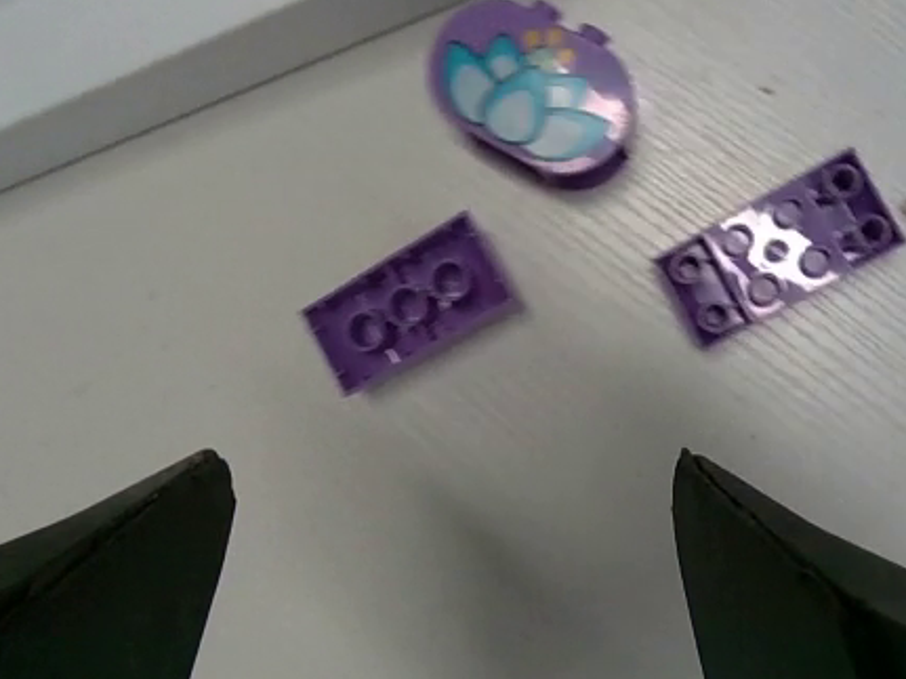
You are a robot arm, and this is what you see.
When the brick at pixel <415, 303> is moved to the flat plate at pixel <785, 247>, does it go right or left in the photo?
right
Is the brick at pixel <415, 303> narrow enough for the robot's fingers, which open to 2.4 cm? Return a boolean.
False
